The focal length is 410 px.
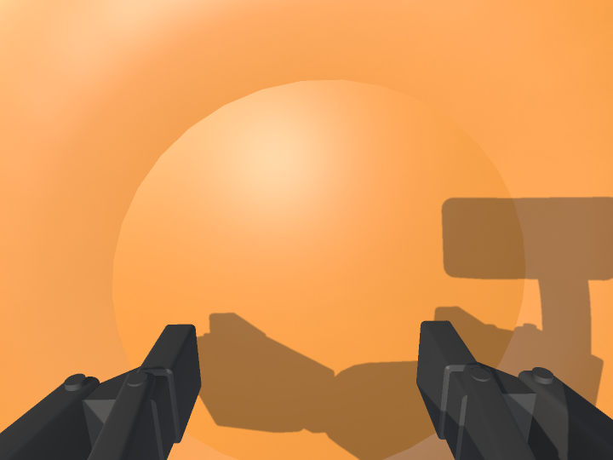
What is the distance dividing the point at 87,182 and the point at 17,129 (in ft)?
0.075

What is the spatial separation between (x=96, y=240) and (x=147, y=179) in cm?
2.7

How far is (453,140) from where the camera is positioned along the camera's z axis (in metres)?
0.141

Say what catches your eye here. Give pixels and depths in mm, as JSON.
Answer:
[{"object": "plate", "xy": [305, 206], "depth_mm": 141}]

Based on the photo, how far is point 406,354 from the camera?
0.519ft

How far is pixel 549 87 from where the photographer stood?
131 millimetres

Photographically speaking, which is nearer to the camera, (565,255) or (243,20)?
(243,20)

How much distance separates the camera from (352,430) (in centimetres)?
16.4

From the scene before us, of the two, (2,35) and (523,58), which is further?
(523,58)

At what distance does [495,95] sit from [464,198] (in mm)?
35

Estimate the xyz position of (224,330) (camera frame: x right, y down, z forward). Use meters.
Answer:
(-0.030, 0.037, 0.149)

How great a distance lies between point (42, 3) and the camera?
0.107 m

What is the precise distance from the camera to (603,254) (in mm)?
147

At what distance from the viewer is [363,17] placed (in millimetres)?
124

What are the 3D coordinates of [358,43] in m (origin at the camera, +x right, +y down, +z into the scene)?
(0.016, -0.059, 0.127)

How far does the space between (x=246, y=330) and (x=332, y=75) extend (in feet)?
0.310

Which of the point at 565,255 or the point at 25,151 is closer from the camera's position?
the point at 25,151

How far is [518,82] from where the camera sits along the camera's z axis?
0.433ft
